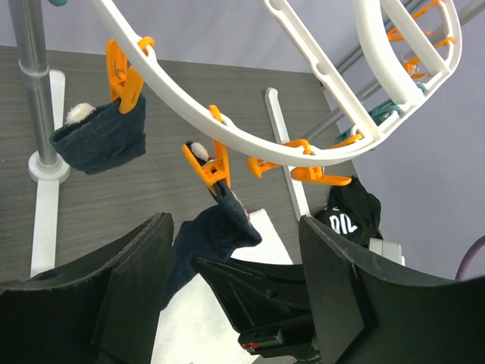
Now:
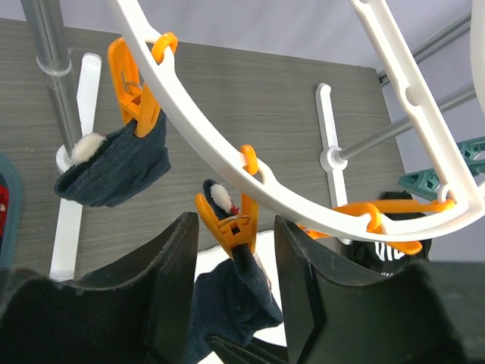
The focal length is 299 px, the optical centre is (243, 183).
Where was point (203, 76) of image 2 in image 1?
hidden
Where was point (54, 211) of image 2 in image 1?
[30, 215]
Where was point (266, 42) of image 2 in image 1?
[215, 55]
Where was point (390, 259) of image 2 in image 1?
[345, 233]
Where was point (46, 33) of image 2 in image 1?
[31, 38]
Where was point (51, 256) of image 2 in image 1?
[30, 257]
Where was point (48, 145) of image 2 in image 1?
[19, 154]
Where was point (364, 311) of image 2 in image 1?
on the gripper
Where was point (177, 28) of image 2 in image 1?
hidden
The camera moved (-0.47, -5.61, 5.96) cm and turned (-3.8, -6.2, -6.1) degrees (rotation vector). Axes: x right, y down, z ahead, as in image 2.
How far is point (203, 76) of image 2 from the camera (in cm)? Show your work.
Match in image 1: hidden, so can't triangulate
Depth ≈ 60.3 cm
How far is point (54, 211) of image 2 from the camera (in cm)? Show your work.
Match in image 1: (30, 215)
Lens distortion: small
Corrected for the turn = (30, 215) rotated by (3.8, 6.2, 6.1) degrees = (75, 174)
Parallax in y = 174 - 211 = -37 px
Pixels from centre = 174 - 183 = -9 px
Depth = (focal length · move down - pixels from centre · move ahead) / parallax = (299 · (-5.61) - (-9) · 5.96) / (-37) = (-1677.39 - (-53.64)) / (-37) = -1623.75 / (-37) = 43.9 cm
